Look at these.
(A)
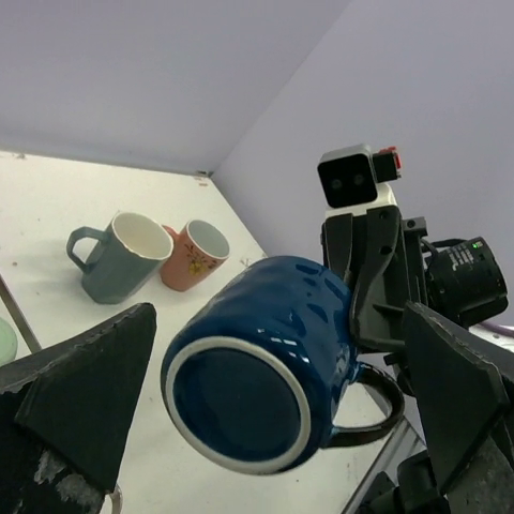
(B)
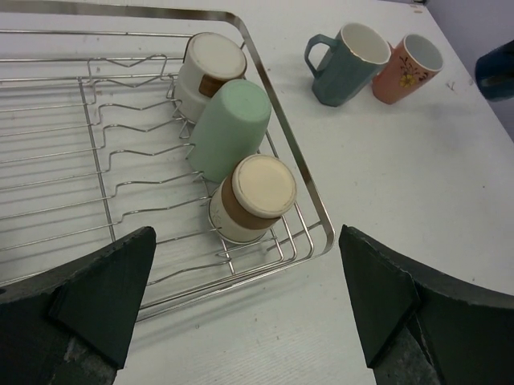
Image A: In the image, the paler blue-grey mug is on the left.
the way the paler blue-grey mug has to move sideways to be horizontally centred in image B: left.
